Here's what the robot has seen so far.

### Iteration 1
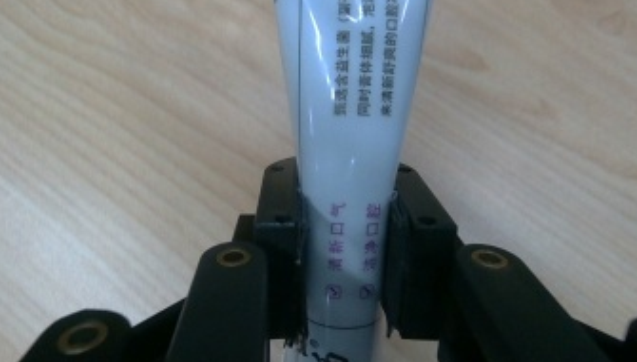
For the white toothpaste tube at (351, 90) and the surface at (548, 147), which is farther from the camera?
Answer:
surface at (548, 147)

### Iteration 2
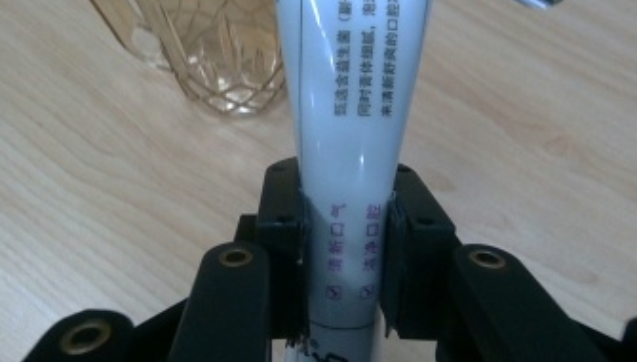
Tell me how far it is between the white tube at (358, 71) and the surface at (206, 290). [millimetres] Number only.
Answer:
44

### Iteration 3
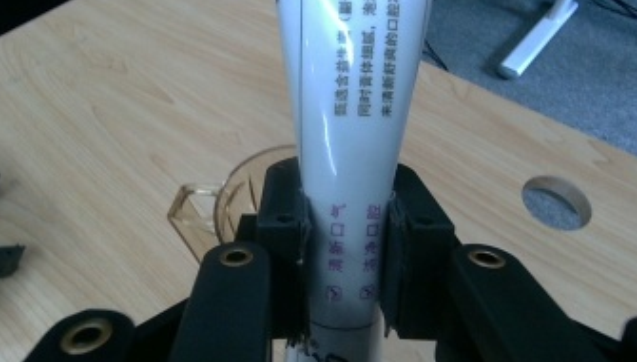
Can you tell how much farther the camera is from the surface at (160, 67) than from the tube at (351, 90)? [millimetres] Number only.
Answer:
339
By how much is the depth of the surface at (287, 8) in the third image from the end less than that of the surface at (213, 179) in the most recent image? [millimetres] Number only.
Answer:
265

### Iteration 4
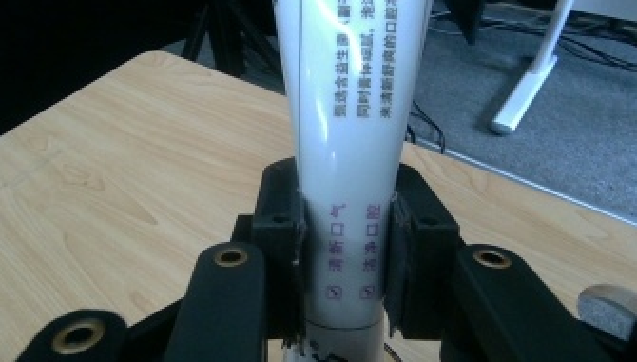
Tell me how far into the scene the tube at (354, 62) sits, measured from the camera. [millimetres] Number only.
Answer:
72
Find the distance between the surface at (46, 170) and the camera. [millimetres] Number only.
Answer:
382
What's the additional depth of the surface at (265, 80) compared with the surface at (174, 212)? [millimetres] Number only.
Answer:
1159

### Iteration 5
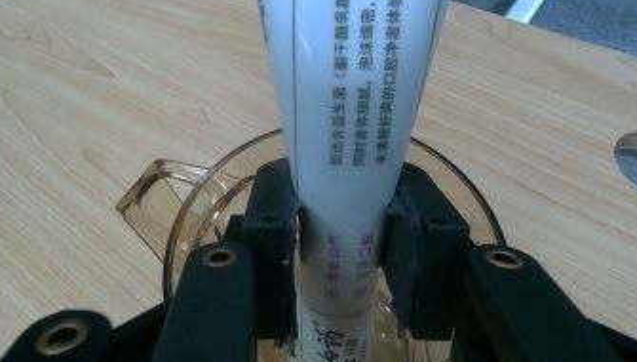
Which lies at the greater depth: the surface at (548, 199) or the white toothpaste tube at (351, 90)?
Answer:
surface at (548, 199)
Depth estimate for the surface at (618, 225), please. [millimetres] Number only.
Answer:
210
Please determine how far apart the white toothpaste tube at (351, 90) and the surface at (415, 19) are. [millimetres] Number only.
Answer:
15
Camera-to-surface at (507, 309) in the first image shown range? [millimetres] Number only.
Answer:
62
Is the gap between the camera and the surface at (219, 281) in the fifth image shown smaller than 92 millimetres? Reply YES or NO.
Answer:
YES

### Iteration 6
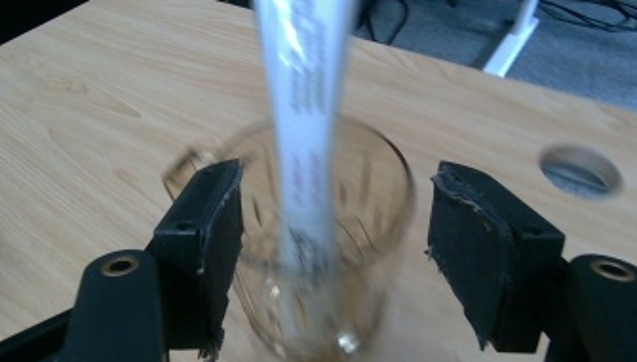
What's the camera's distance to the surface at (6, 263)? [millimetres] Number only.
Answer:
254
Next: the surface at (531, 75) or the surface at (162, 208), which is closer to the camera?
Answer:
surface at (162, 208)
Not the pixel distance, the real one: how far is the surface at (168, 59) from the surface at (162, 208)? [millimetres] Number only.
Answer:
190
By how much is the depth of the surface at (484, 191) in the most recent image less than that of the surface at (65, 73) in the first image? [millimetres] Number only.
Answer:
89
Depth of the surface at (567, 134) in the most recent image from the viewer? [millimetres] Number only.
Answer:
312
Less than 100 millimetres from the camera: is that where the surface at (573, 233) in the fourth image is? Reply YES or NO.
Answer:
NO
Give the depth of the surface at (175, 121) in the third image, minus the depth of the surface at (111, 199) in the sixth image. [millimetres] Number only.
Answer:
85
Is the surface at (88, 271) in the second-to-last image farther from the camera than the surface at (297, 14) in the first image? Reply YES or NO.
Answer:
YES
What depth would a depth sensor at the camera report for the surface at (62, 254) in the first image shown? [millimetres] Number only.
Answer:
161
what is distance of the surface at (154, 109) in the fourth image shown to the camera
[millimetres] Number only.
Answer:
443
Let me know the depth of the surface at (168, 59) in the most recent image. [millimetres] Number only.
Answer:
400
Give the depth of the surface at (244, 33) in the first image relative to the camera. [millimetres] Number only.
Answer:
186
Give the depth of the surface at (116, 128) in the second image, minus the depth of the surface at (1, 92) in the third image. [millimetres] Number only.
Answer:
-166
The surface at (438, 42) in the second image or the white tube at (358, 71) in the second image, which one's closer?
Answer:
white tube at (358, 71) in the second image
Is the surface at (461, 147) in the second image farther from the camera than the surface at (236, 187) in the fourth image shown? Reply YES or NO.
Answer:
NO
